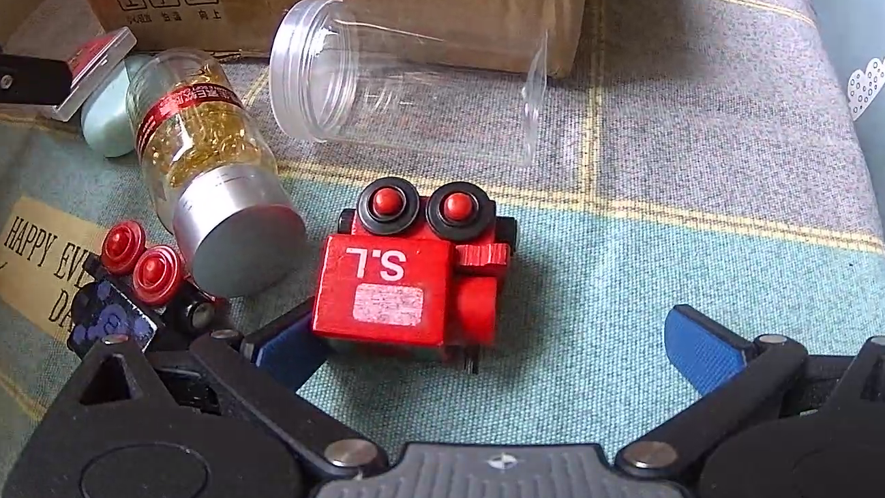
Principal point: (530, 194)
I need the 3D location of the red toy train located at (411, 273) in the camera's coordinate frame (x right, y down, z forward). What is it in millimeters?
(-24, 22, 129)

